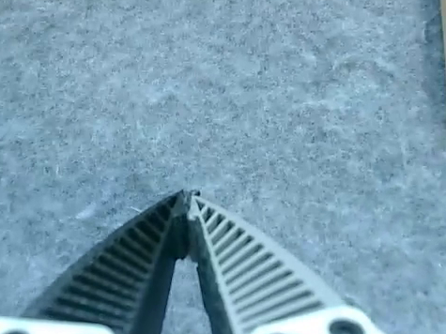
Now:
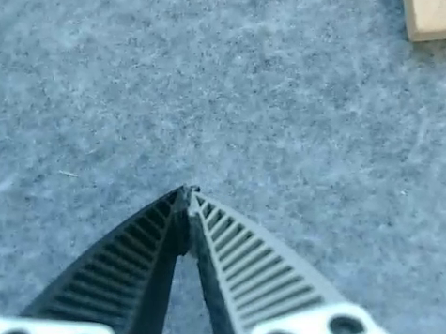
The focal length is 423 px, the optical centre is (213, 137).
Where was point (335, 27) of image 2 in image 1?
[387, 112]
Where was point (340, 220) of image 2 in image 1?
[380, 283]
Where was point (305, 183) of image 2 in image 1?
[350, 245]
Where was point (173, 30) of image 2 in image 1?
[244, 98]
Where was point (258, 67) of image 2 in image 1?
[316, 137]
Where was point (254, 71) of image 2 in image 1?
[312, 141]
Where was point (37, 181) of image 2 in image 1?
[109, 213]
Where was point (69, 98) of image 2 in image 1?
[147, 144]
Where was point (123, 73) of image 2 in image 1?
[196, 129]
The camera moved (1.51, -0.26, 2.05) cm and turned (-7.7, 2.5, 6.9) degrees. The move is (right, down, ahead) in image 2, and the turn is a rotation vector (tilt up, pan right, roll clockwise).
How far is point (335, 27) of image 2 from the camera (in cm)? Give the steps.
Match in image 1: (387, 112)
Lens distortion: small
Without the rotation = (387, 112) rotated by (7.7, -2.5, -6.9) degrees = (361, 35)
Parallax in x = 361 - 335 = 26 px
Pixels from centre = 361 - 213 = 148 px
Depth = (focal length * move right - pixels from centre * move ahead) / parallax = (423 * 1.51 - 148 * 2.05) / 26 = (638.73 - 303.4) / 26 = 335.33 / 26 = 12.9 cm
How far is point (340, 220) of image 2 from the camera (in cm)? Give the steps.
Match in image 1: (380, 283)
Lens distortion: small
Without the rotation = (380, 283) rotated by (7.7, -2.5, -6.9) degrees = (366, 201)
Parallax in x = 366 - 340 = 26 px
Pixels from centre = 366 - 213 = 153 px
Depth = (focal length * move right - pixels from centre * move ahead) / parallax = (423 * 1.51 - 153 * 2.05) / 26 = (638.73 - 313.65) / 26 = 325.08 / 26 = 12.5 cm
